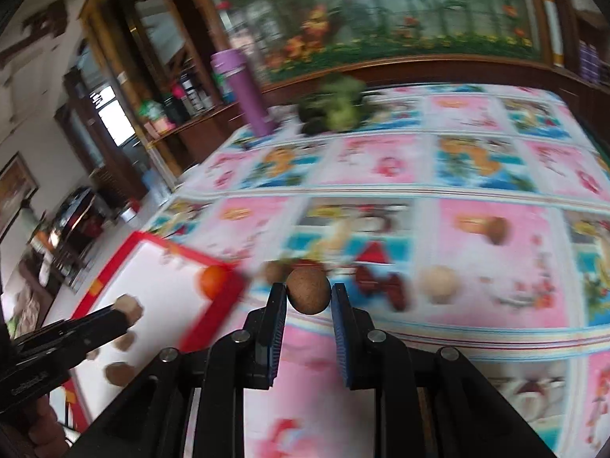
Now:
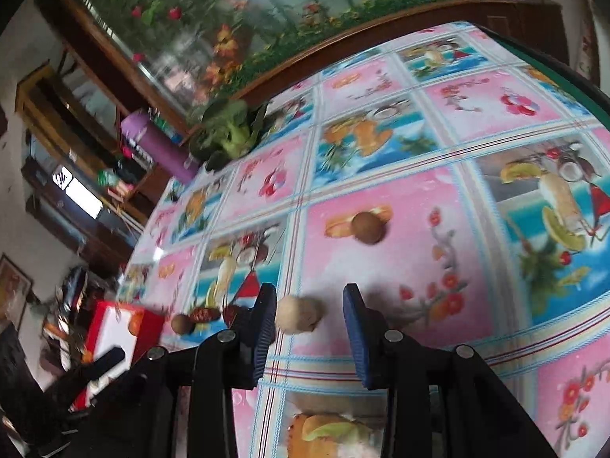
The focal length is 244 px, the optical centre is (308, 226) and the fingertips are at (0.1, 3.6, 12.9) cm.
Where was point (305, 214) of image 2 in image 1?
[433, 203]
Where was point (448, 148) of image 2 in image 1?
[544, 195]
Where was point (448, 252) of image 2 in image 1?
[546, 266]
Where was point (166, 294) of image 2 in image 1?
[233, 237]
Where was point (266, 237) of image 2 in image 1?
[391, 212]
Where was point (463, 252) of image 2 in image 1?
[554, 269]
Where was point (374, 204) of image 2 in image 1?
[494, 215]
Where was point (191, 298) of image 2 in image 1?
[282, 248]
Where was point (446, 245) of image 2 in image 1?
[544, 261]
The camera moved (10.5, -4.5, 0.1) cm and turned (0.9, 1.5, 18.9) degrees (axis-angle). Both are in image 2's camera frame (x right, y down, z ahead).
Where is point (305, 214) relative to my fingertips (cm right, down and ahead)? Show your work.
Match in image 1: (433, 203)
Lens distortion: too large to triangulate
Depth ≈ 21.7 cm
Right of the camera = (x − centre x) × depth ÷ focal length = (305 − 308) × 21.7 ÷ 244 = -0.3 cm
Down from the camera = (y − centre y) × depth ÷ focal length = (214 − 226) × 21.7 ÷ 244 = -1.1 cm
Offset = (right, down, depth) − fingertips = (-0.3, -1.1, 21.7) − (0.1, 3.6, 12.9) = (-0.4, -4.7, 8.8) cm
Between the fingers? no
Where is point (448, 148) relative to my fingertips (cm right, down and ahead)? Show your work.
Match in image 1: (544, 195)
Lens distortion: too large to triangulate
Depth ≈ 16.9 cm
Right of the camera ≈ 11.6 cm
Down from the camera ≈ -6.4 cm
Offset = (right, down, depth) − fingertips = (11.6, -6.4, 16.9) − (0.1, 3.6, 12.9) = (11.5, -10.0, 4.0) cm
Between the fingers? no
